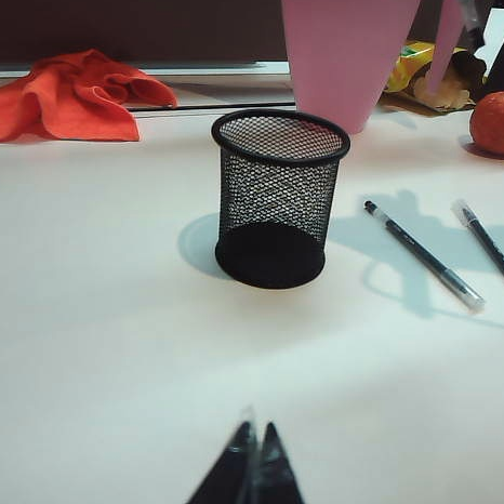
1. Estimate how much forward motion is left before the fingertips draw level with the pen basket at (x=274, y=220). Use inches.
about 8.8 inches
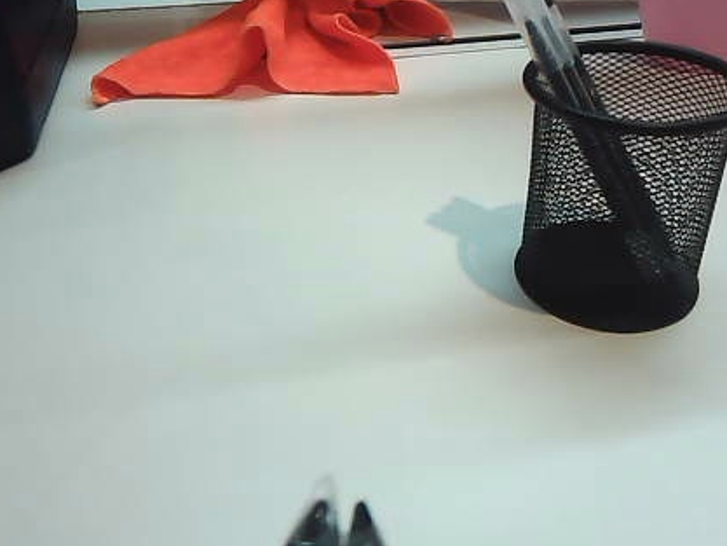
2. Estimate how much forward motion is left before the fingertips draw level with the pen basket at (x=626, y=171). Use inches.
about 8.2 inches
